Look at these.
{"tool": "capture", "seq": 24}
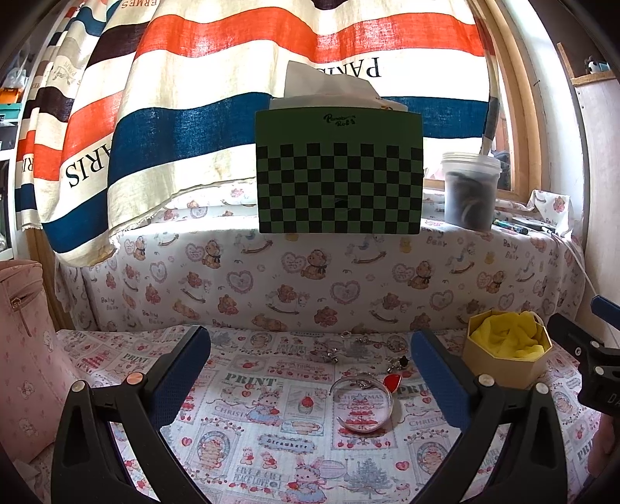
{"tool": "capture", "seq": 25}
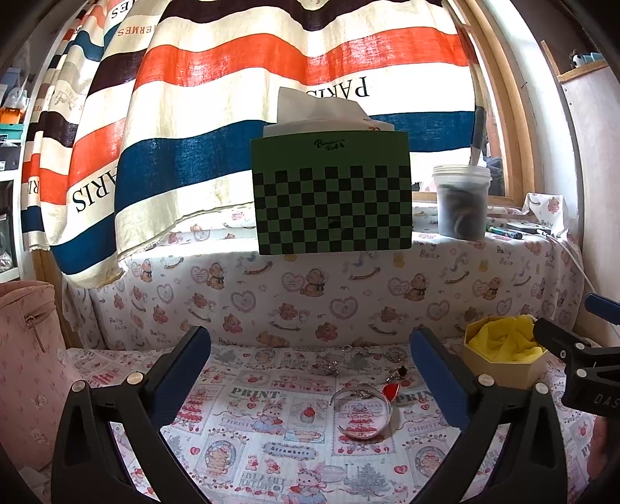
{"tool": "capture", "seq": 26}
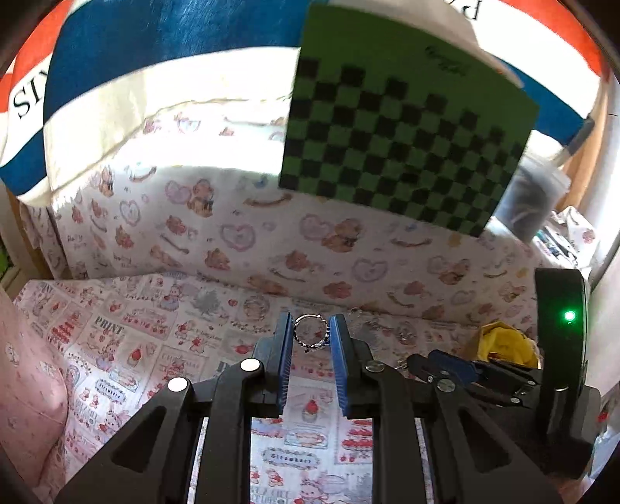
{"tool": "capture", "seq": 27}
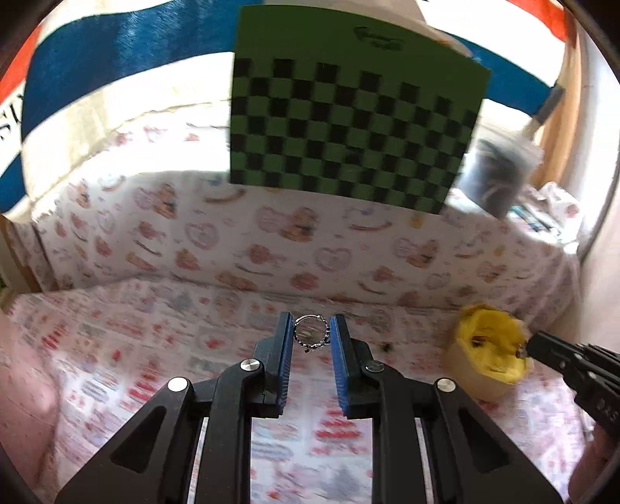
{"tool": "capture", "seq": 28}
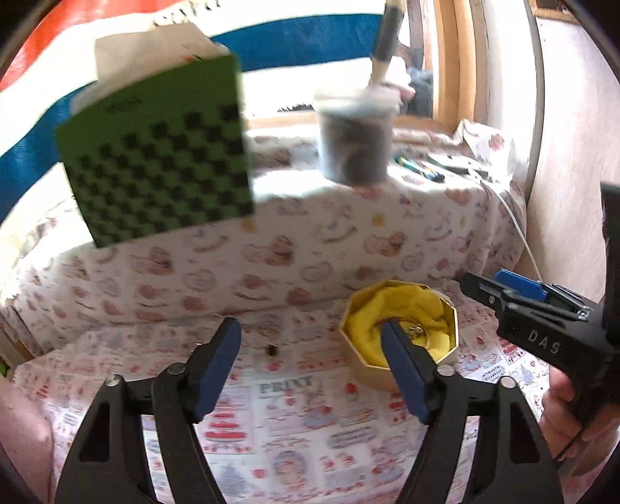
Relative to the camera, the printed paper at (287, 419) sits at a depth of 18.2 cm.
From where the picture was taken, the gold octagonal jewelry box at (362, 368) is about 19.0 cm away.
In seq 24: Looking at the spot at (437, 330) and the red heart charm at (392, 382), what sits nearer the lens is the red heart charm at (392, 382).
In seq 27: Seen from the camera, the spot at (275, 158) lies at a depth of 15.0 cm.
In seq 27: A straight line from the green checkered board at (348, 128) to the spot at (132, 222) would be 23.4 cm long.
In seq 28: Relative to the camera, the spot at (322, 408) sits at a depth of 18.9 cm.
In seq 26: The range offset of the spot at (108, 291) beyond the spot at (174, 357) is 4.2 cm.
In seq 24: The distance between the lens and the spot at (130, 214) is 17.8 cm.
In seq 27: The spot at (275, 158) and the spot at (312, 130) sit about 3.2 cm from each other.
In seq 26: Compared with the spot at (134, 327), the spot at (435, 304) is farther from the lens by 5.9 cm.
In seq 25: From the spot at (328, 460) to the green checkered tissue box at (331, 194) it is 25.2 cm.
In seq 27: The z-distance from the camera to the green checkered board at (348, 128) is 13.5 cm.
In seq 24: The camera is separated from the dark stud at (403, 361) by 23.8 cm.
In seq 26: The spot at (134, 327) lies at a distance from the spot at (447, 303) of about 36.3 cm.
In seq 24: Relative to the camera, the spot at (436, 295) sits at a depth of 27.8 cm.
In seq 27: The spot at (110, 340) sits 18.2 cm from the camera.
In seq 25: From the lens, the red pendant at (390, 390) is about 21.7 cm away.
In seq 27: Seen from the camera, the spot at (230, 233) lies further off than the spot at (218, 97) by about 8.0 cm.
